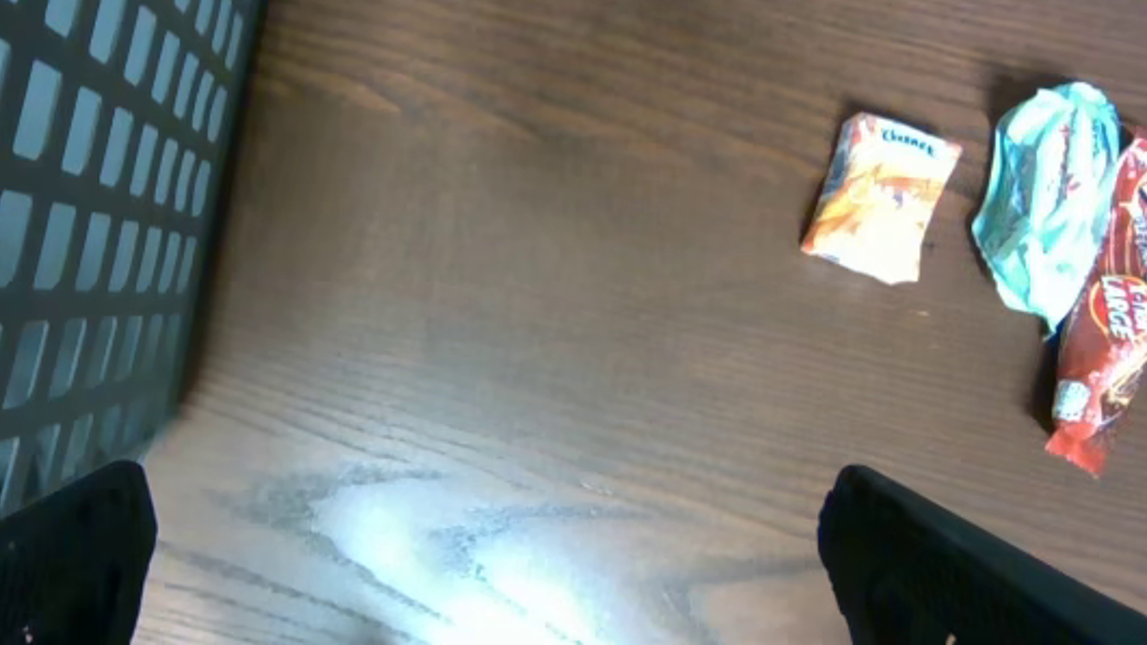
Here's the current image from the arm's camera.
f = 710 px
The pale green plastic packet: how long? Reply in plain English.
Lengthwise, the pale green plastic packet comes in at around 11.6 cm.
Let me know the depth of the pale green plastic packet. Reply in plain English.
The pale green plastic packet is at a depth of 32.6 cm.
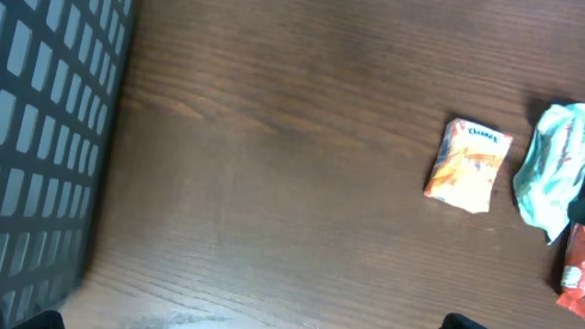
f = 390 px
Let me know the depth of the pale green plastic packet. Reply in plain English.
The pale green plastic packet is at a depth of 33.8 cm.
